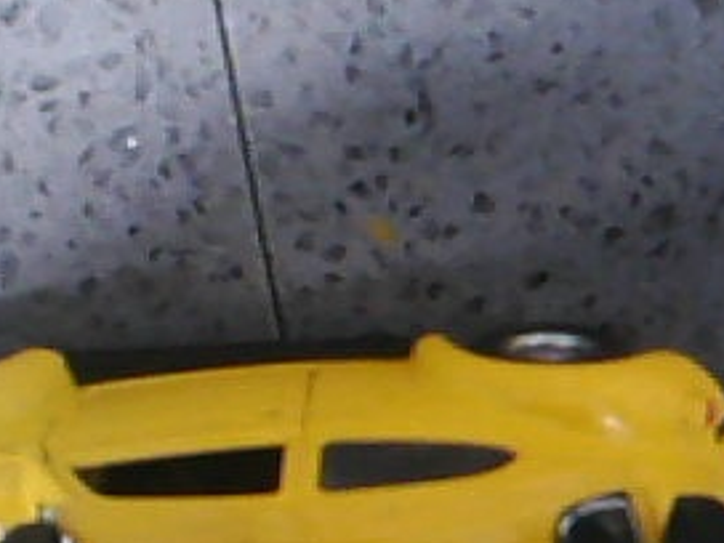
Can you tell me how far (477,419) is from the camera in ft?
0.396

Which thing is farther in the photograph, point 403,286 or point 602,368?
point 403,286

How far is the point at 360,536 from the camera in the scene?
106 millimetres

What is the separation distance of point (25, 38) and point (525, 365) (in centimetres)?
6.5

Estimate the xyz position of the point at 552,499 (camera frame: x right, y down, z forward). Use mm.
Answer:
(16, 19, 110)

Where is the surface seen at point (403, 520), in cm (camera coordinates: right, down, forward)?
(0.3, 2.0, 10.8)

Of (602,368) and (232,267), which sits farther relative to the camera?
(232,267)

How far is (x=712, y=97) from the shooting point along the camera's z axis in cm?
14.5

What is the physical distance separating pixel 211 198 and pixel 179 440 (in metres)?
0.037

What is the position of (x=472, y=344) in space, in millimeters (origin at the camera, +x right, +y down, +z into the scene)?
(12, 8, 147)

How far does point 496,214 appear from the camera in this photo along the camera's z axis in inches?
5.82

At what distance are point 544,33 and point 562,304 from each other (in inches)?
1.21

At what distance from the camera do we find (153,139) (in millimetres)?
146

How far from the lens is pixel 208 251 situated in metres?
0.149

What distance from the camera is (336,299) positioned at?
150mm

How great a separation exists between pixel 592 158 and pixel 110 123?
0.177 ft

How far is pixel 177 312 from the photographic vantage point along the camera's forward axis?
15.0 centimetres

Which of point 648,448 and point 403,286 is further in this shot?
point 403,286

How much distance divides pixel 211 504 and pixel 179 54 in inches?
2.20

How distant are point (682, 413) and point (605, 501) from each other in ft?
0.060

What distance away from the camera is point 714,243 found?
148 millimetres
